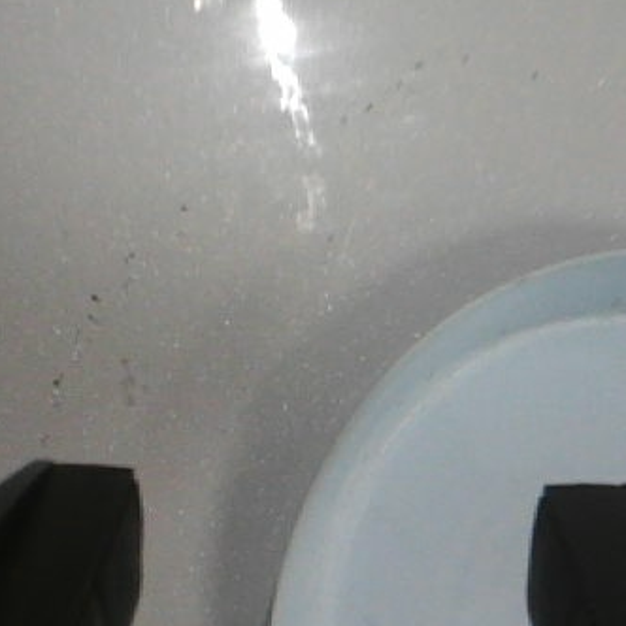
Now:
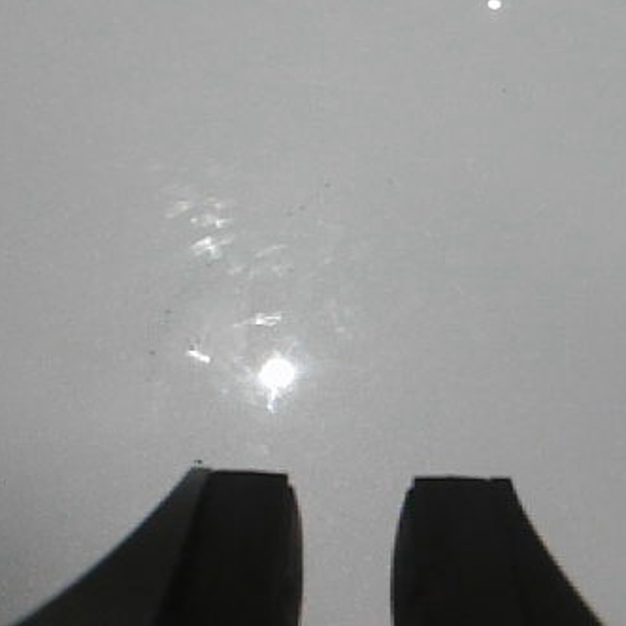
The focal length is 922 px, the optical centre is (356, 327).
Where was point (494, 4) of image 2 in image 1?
out of view
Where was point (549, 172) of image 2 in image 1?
out of view
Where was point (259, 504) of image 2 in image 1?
on the gripper
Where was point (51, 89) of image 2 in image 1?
out of view
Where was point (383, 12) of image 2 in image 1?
out of view
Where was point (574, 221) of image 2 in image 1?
out of view
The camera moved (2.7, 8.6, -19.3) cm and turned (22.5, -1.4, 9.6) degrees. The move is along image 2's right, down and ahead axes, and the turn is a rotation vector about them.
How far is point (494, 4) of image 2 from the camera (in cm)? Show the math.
In image 1: out of view, so can't triangulate
Depth by eye ~ 51.4 cm
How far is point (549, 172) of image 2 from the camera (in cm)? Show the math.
In image 1: out of view, so can't triangulate
Depth by eye ~ 44.5 cm
